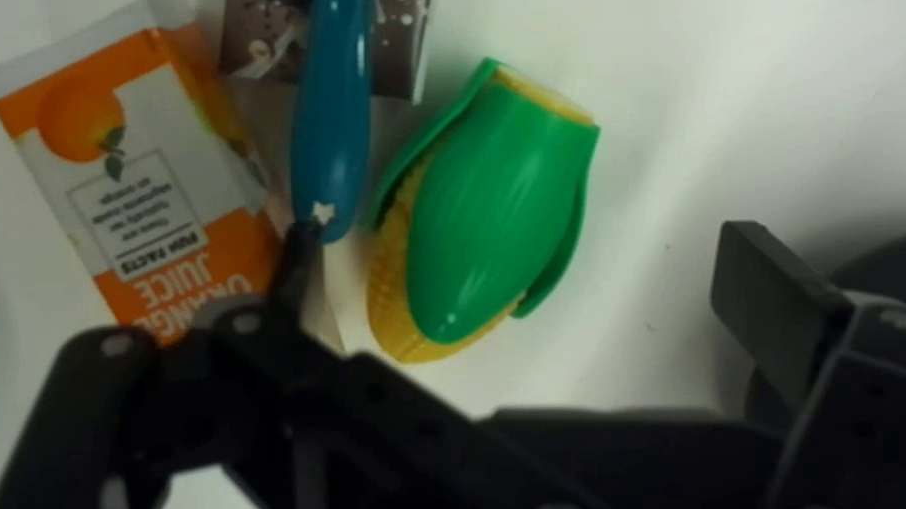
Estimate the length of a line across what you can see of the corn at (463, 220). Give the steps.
True size ≈ 4.5 cm
Edge pixels: (384, 176), (562, 275)
Size in the image = √((562 - 384)² + (275 - 176)²) = 204 px
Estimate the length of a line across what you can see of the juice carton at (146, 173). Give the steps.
True size ≈ 4.1 cm
Edge pixels: (55, 216), (241, 130)
Size in the image = √((241 - 55)² + (216 - 130)²) = 205 px
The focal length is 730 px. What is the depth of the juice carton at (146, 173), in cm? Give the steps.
Distance = focal length · true size / size in the image = 730 · 4.1 / 205 = 14.6 cm
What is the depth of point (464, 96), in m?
0.154
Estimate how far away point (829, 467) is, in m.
0.077
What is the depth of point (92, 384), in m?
0.099
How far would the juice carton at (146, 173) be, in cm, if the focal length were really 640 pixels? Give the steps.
Distance = focal length · true size / size in the image = 640 · 4.1 / 205 = 12.8 cm
